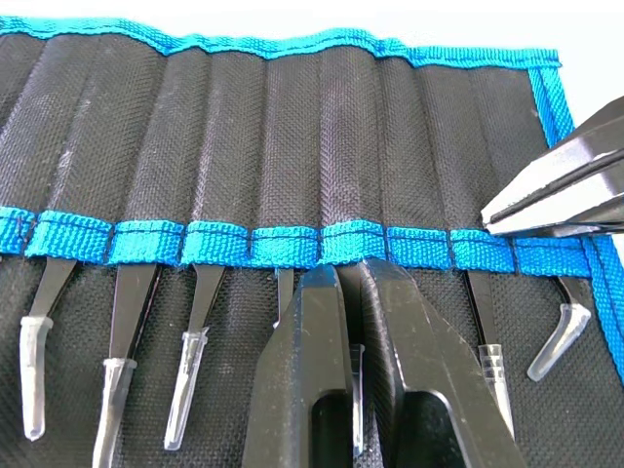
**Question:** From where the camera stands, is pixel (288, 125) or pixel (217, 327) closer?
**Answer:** pixel (217, 327)

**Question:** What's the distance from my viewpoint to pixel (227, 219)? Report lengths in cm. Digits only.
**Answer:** 10.7

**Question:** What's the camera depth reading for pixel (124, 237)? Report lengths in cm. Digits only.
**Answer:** 10.3

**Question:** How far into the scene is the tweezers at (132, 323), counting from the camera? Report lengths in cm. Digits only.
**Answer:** 9.3

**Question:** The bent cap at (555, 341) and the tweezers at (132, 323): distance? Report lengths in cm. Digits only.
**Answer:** 10.7

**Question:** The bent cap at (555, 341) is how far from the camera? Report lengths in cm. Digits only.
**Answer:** 9.8

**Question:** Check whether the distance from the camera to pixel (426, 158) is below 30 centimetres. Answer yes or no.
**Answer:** yes

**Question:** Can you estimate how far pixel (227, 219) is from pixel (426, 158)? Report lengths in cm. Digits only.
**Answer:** 6.5

